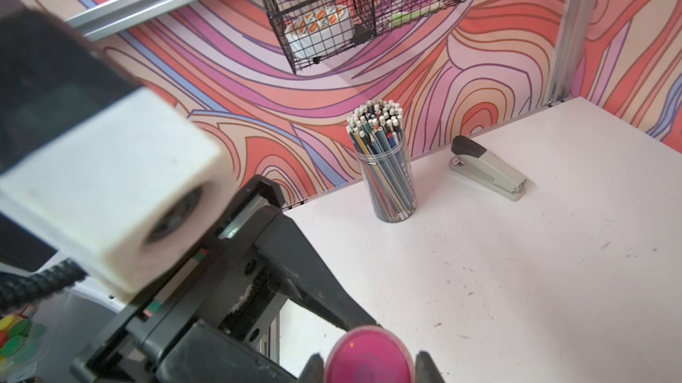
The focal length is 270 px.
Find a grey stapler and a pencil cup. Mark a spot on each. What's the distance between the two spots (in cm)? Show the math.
Grey stapler: at (472, 162), depth ≈ 49.9 cm
Pencil cup: at (386, 170), depth ≈ 42.4 cm
Gap across the image ≈ 16.5 cm
Depth gap = 49.9 - 42.4 = 7.5 cm
Distance = √(gap across the image² + depth gap²) = √(16.5² + 7.5²) = 18.1 cm
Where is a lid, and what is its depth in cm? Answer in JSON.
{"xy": [370, 367], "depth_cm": 9.4}
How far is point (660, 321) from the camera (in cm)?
31.4
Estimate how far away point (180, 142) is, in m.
0.057
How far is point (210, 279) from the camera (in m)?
0.115
